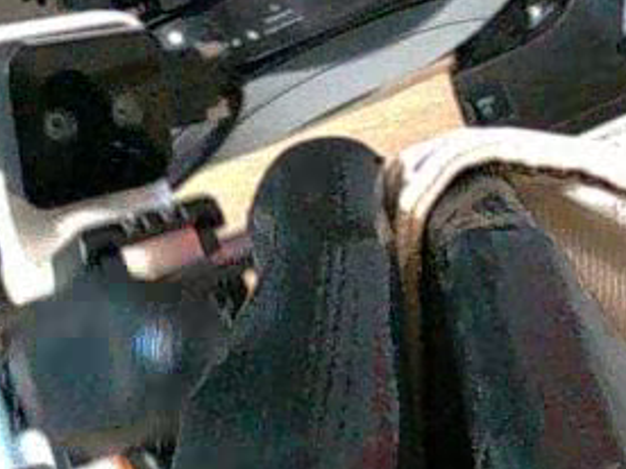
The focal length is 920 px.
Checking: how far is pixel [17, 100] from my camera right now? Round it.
22 cm.
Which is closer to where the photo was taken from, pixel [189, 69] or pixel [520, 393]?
Pixel [520, 393].
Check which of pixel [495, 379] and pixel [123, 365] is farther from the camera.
Pixel [123, 365].
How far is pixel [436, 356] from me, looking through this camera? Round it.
7 cm.
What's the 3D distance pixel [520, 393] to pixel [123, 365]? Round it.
17 cm.
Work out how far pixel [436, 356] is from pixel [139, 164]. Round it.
18 cm.
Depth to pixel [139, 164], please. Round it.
24 cm.
